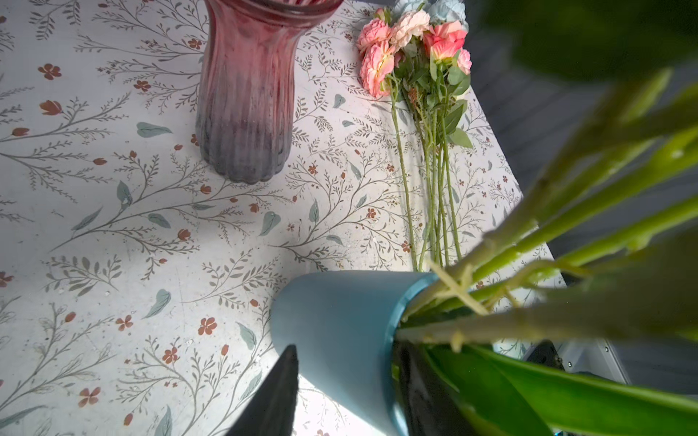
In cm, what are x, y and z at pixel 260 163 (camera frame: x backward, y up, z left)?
(-26.2, 5.5, 9.5)

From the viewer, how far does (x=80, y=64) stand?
26.3cm

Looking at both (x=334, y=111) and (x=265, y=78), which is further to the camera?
(x=334, y=111)

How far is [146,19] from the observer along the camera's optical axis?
30.5 cm

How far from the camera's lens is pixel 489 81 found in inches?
24.17

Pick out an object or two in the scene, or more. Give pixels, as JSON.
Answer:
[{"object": "ribbed pink glass vase", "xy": [245, 95]}]

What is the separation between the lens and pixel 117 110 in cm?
26.7

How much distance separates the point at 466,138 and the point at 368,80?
224 millimetres

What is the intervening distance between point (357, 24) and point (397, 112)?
0.597 feet

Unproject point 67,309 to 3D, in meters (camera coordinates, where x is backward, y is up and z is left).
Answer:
(-0.213, -0.074, 0.246)

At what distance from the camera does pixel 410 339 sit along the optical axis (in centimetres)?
9.6

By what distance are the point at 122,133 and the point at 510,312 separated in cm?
36.6

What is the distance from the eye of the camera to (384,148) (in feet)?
1.37

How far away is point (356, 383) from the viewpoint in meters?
0.11

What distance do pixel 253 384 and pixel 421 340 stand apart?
9.40 inches

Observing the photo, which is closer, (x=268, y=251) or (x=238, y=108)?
(x=238, y=108)

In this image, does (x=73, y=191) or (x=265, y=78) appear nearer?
(x=265, y=78)

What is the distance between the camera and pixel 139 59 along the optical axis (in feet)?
0.95
